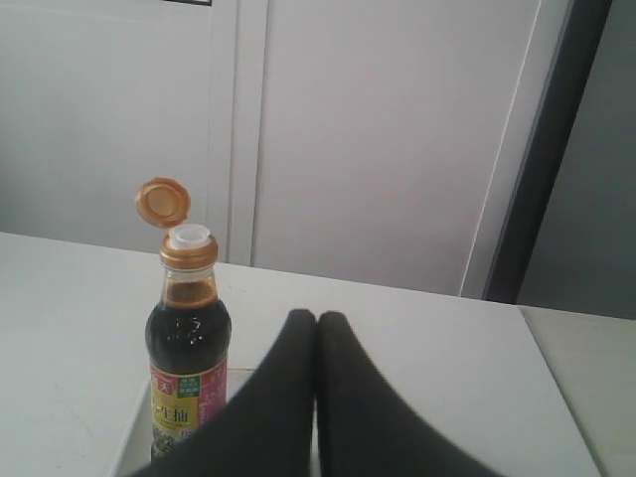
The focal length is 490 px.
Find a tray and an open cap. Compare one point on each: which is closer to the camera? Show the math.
Tray: at (134, 438), depth ≈ 47.0 cm
Open cap: at (163, 203), depth ≈ 37.1 cm
Comparison: 37.1 < 47.0
Answer: open cap
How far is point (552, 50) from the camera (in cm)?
100.0
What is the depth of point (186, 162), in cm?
118.3
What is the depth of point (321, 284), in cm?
76.5
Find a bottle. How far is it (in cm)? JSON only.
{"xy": [186, 349], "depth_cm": 36.5}
